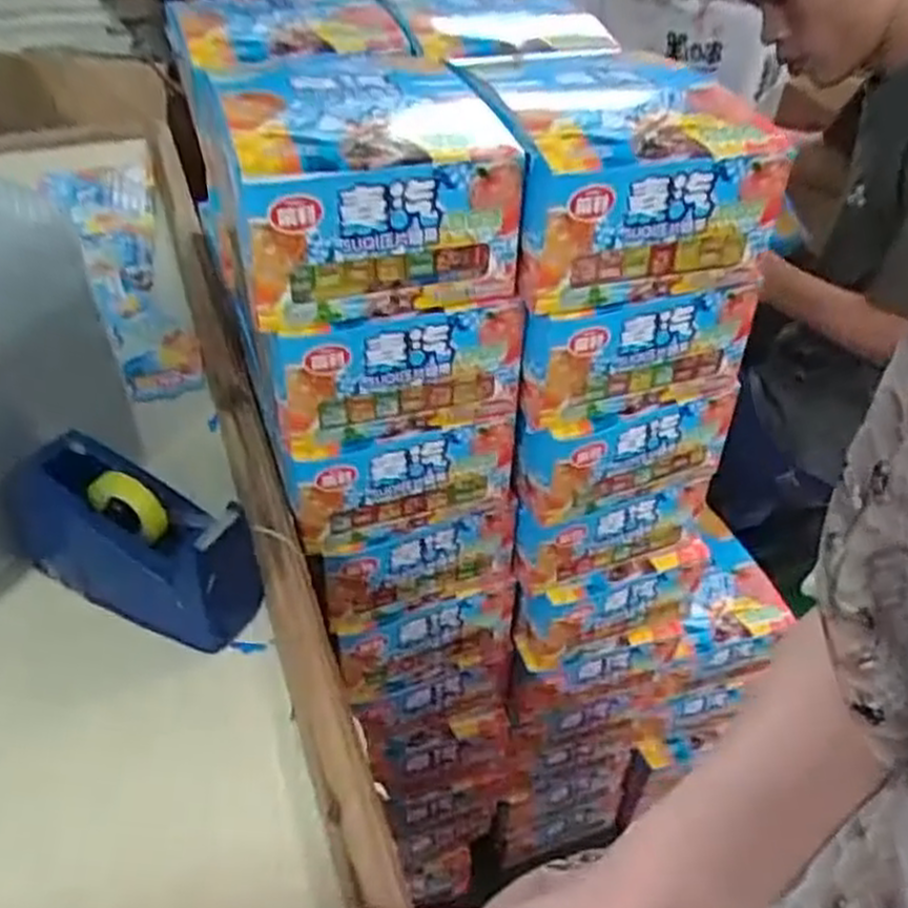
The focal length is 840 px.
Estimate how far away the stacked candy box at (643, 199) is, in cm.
53.1
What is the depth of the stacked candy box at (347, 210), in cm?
50.9
